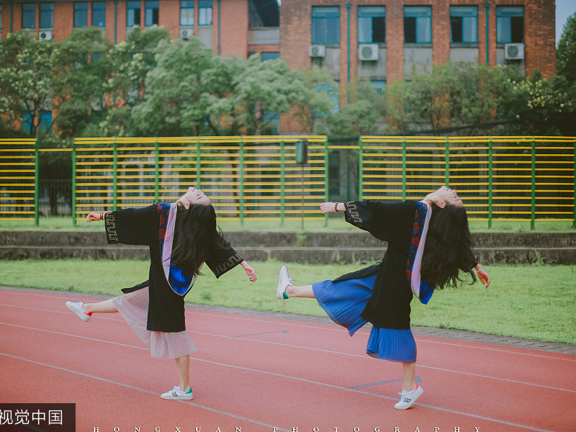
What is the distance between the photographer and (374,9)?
34.6 meters

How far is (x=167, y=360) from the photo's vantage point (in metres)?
6.48

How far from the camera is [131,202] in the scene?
2087cm

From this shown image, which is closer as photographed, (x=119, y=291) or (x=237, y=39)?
(x=119, y=291)

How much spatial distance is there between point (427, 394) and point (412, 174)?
1659 centimetres

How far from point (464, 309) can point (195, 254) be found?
585cm

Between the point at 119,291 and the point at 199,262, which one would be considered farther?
the point at 119,291

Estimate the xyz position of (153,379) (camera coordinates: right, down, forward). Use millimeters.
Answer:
(-1272, 1552, 5706)

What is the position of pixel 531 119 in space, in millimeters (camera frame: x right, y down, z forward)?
(11618, -4630, 28754)

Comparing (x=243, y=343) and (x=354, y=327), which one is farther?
(x=243, y=343)

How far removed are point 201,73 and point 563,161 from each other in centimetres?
1684

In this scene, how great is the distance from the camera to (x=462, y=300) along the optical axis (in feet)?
34.0

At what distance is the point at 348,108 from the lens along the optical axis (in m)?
30.7

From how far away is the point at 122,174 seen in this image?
20169 mm

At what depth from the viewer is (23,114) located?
34.3m

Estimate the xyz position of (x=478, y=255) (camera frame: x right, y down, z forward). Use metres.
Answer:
(4.56, 0.96, 14.41)

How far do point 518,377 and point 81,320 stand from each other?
19.4ft

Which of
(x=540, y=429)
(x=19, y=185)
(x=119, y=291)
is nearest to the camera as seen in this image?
(x=540, y=429)

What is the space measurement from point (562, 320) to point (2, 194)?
56.4 ft

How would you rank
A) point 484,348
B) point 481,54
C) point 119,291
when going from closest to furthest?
point 484,348, point 119,291, point 481,54

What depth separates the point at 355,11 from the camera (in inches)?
1355

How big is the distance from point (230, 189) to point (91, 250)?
5337 mm

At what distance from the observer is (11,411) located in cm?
468
